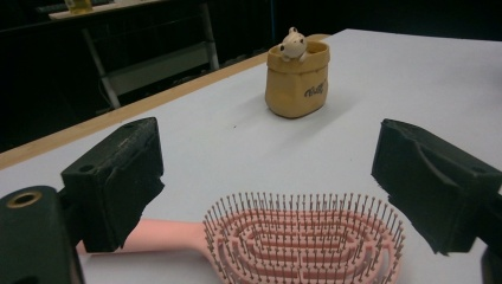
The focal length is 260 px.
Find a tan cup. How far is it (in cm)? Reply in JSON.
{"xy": [297, 79], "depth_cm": 30.2}
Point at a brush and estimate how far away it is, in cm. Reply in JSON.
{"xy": [248, 239], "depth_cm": 16.7}
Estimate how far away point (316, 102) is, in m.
0.33
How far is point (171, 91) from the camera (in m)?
0.50
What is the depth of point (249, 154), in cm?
28.2
